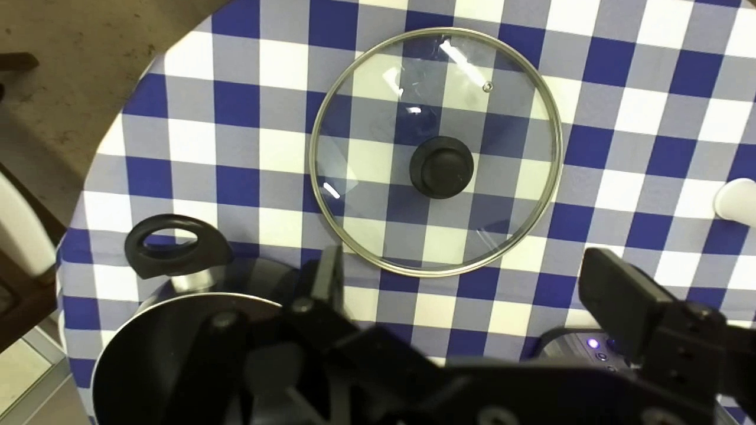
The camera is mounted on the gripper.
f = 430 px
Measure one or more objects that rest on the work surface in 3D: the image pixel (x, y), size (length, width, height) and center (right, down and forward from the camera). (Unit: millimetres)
- glass pot lid: [436, 151]; [247, 244, 55]; [58, -42, 415] mm

